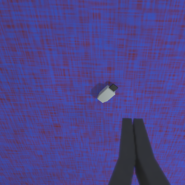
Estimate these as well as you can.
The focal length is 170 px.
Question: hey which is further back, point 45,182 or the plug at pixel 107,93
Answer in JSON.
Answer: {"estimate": "point 45,182"}

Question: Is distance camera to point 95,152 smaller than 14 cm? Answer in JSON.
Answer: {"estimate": false}

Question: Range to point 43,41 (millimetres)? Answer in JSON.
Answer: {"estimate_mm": 180}

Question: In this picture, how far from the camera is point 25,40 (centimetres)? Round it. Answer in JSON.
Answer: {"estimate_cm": 18}

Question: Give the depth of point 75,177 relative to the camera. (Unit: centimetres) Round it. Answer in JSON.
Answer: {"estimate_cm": 32}

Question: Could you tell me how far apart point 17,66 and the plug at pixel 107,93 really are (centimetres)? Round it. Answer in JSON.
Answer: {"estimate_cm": 10}

